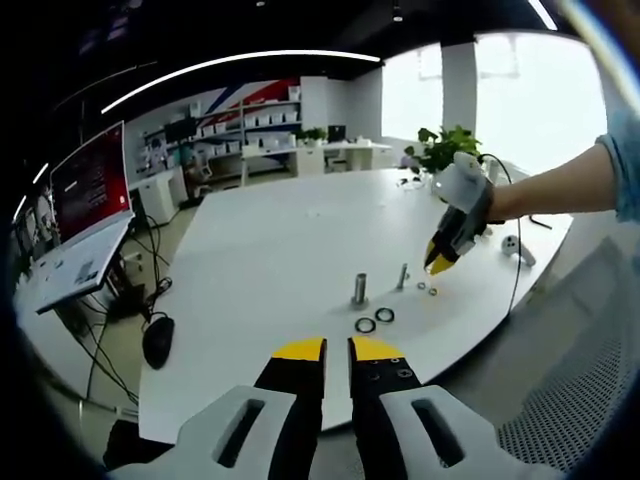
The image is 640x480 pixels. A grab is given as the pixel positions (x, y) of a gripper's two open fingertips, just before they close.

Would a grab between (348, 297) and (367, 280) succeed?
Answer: Yes

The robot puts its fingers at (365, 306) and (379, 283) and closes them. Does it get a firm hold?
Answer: No

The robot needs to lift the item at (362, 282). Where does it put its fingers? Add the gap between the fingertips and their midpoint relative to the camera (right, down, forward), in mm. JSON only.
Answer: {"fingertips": [[349, 288], [371, 290]], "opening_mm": 38, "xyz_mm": [45, 80, 353]}

